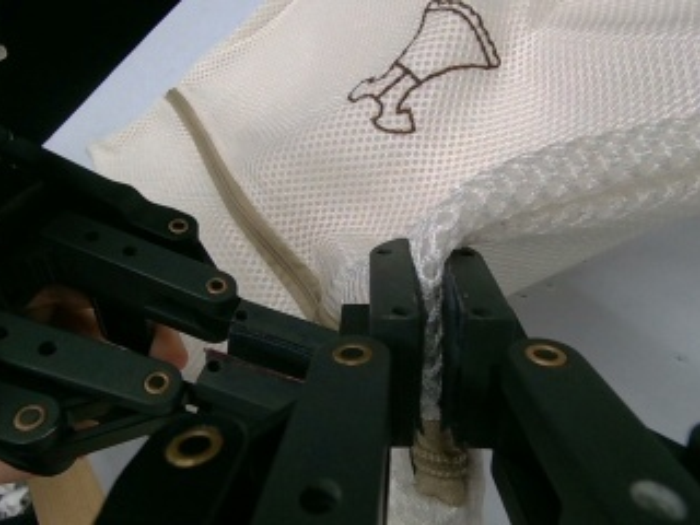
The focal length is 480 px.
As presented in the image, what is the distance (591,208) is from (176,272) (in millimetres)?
101

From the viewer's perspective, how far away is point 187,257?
12.6cm

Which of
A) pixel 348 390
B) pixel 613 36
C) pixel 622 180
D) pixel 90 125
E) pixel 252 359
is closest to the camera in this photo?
pixel 348 390

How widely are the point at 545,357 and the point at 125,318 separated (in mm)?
124

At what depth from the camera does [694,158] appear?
0.096 meters

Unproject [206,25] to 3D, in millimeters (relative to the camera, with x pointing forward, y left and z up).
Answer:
(392, 116, 193)

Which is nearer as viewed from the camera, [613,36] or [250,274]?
[613,36]

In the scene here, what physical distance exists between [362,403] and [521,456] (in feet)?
0.087

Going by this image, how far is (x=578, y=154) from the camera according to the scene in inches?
3.84

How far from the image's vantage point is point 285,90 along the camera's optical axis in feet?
0.987

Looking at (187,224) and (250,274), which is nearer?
(187,224)

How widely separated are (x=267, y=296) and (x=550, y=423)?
7.15 inches

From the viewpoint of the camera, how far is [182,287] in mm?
121

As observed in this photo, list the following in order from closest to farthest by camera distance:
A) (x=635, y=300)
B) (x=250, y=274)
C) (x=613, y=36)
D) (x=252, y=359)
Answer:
(x=252, y=359)
(x=635, y=300)
(x=613, y=36)
(x=250, y=274)

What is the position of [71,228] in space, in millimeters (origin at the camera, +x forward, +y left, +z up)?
(124, 70, 9)

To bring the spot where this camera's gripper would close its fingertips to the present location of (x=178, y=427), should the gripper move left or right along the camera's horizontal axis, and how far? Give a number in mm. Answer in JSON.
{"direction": "left", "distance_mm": 37}

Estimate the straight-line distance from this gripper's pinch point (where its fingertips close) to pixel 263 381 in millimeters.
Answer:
42

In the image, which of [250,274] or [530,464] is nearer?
[530,464]

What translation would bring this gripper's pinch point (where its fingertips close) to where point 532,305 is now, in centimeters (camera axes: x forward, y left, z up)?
(5.5, -5.0, -0.9)

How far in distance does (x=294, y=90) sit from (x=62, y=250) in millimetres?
205

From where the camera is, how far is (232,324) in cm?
12.1

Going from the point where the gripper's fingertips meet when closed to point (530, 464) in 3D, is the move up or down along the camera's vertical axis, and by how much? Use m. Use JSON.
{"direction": "down", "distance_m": 0.022}

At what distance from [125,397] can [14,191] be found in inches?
2.49

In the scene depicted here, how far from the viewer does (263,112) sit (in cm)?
30.0

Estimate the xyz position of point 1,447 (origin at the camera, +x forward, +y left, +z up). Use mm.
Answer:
(93, 65, -35)

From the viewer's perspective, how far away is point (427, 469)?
0.087 meters

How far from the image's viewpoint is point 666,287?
0.493 ft
